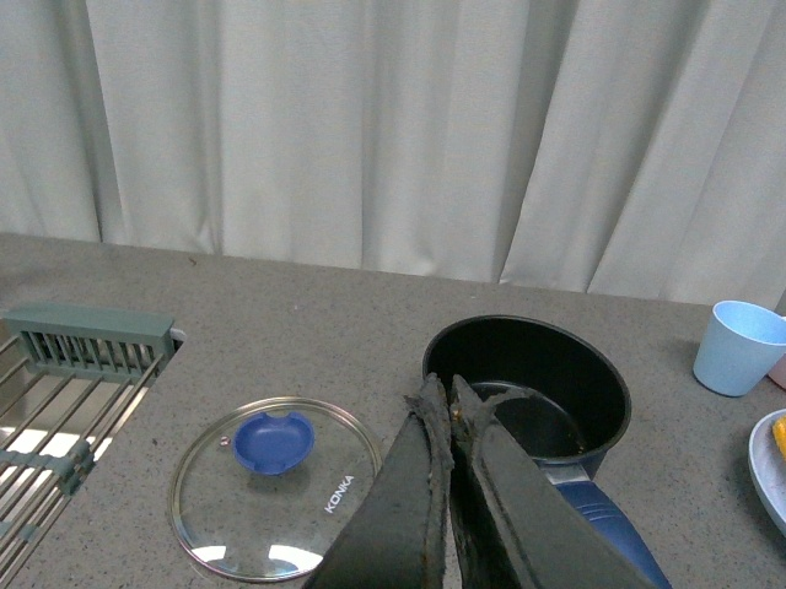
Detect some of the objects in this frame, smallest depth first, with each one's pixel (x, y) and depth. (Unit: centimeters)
1. glass pot lid: [238, 523], 37.2 cm
2. black pot: [582, 409], 46.4 cm
3. light blue cup: [742, 341], 49.2 cm
4. pink cup: [778, 373], 54.0 cm
5. metal dish rack: [71, 376], 59.4 cm

